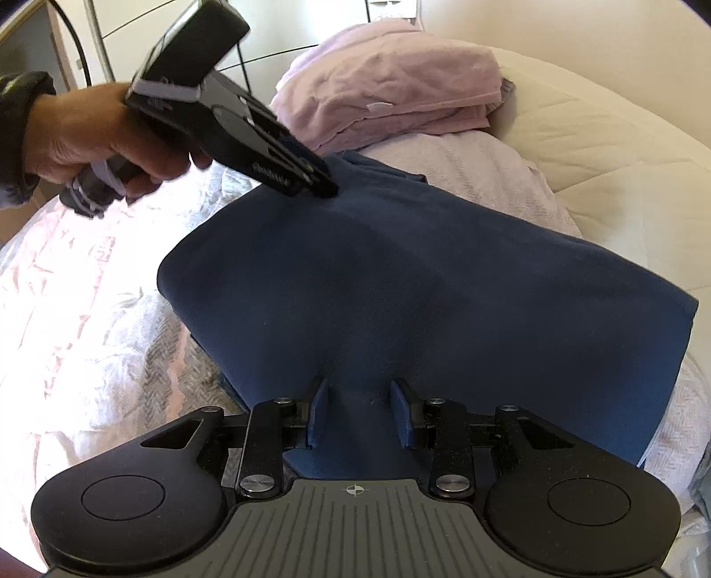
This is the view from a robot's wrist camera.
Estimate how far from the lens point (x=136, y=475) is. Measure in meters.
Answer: Looks like 0.050 meters.
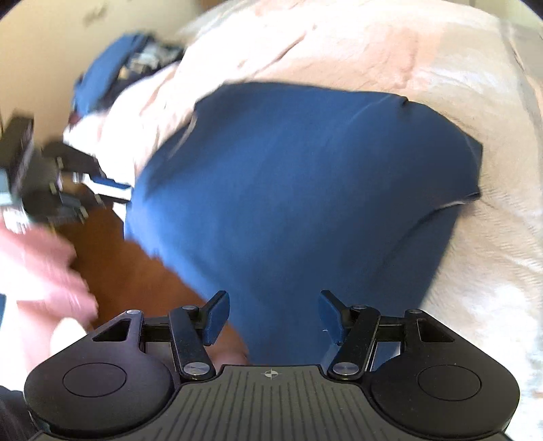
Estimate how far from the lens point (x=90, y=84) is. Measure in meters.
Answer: Looks like 0.568 meters.
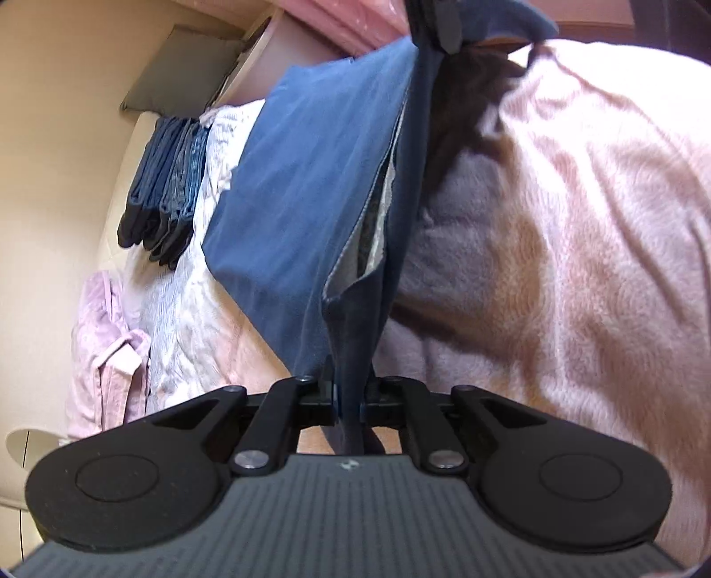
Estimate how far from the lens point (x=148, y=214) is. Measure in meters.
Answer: Looks like 0.633 meters.
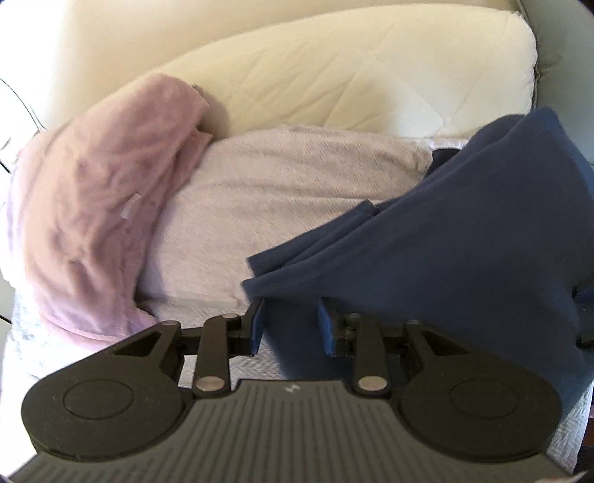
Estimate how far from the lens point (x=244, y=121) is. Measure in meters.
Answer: Looks like 0.431 meters.
